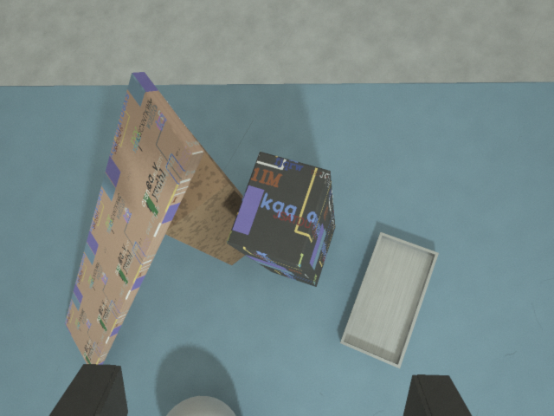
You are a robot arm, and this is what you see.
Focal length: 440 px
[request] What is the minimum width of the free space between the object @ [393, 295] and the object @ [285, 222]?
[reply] ~2.9 cm.
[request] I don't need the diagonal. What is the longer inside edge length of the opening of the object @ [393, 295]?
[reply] ~7.7 cm.
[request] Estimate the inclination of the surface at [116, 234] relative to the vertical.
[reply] ~43 deg.
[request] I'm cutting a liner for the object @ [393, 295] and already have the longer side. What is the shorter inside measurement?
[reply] ~3.7 cm.
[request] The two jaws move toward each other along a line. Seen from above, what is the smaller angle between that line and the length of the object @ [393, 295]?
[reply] ~70 deg.
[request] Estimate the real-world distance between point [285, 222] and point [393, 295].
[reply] ~14.3 cm.
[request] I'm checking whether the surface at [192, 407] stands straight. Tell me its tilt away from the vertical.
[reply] ~31 deg.
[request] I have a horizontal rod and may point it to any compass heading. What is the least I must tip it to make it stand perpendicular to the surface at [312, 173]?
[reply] ~90 deg.
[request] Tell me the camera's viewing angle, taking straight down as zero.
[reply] ~16 deg.
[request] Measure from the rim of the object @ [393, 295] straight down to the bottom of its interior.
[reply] ~0.8 cm.
